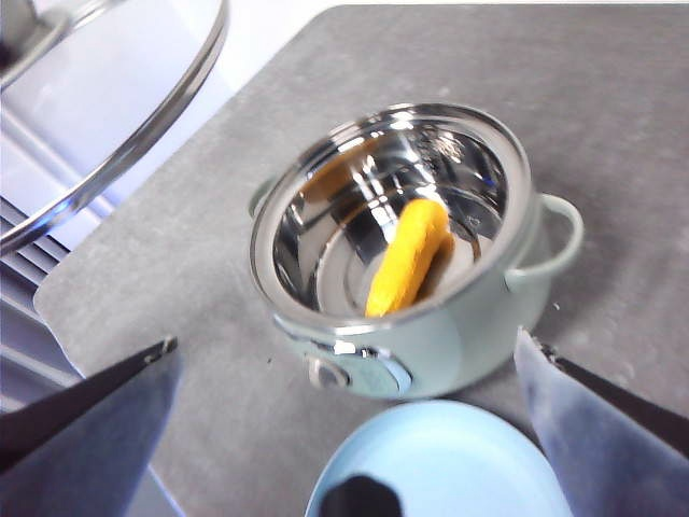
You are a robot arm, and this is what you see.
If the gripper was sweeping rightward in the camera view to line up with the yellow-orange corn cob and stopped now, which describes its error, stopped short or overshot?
stopped short

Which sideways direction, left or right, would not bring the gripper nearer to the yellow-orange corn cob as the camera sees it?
left

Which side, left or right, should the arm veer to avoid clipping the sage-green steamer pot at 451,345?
left

